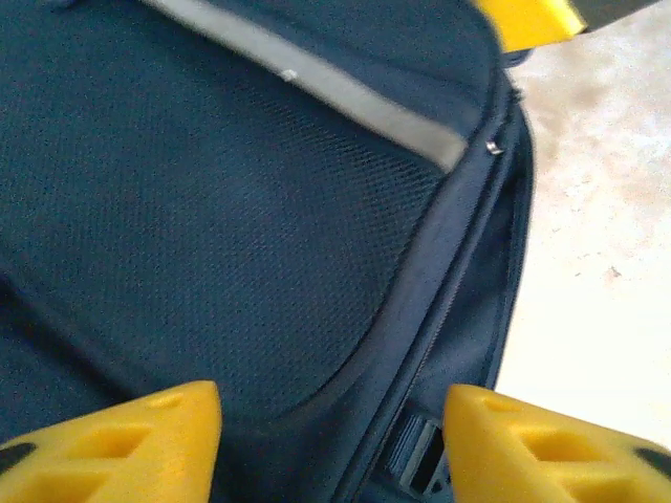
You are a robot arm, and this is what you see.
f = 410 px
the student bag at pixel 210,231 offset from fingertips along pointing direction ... 5.5 centimeters
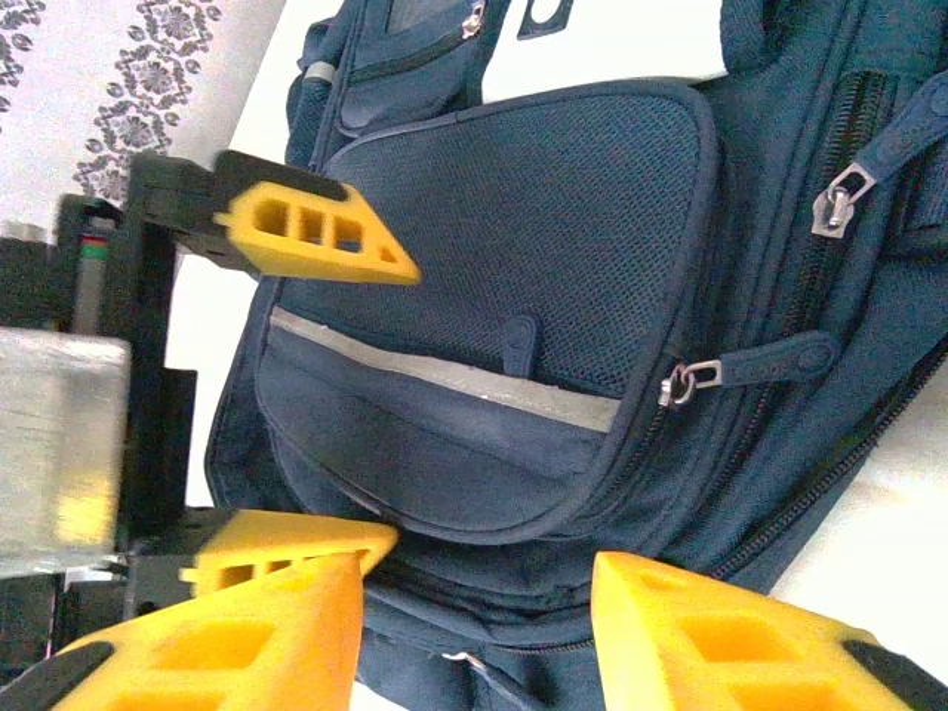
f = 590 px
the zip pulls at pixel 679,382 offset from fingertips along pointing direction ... 7.0 centimeters
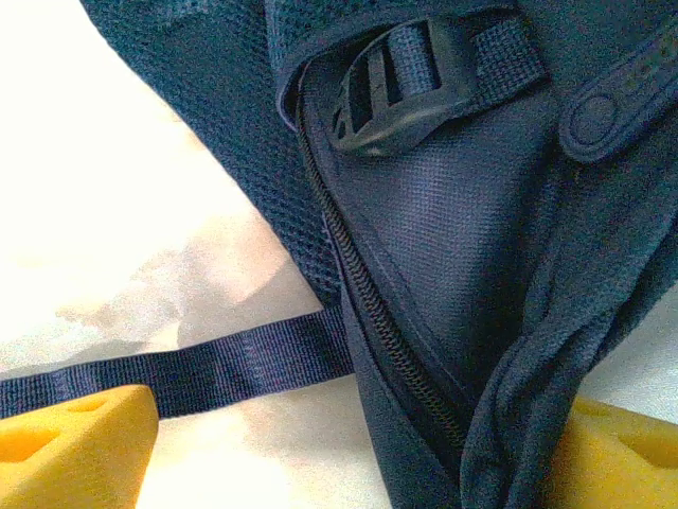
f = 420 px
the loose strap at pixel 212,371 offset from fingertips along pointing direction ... 4.6 centimeters
